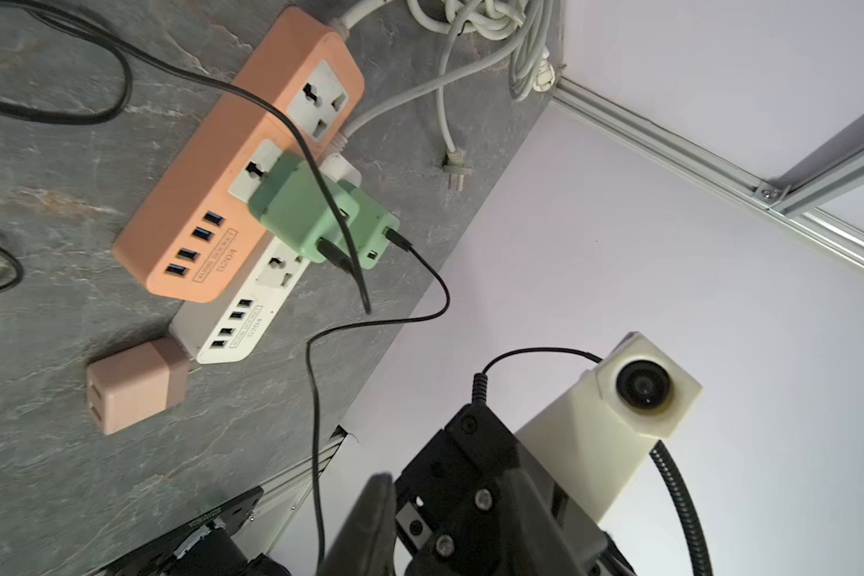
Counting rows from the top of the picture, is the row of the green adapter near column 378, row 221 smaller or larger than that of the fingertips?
smaller
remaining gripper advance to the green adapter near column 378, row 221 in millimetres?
184 millimetres
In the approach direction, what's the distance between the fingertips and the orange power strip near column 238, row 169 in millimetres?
141 millimetres
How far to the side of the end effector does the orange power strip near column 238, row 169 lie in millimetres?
104 millimetres to the left
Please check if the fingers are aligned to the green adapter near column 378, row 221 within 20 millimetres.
no
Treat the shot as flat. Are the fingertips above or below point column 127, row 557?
above
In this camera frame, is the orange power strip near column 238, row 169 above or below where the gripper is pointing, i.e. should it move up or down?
up
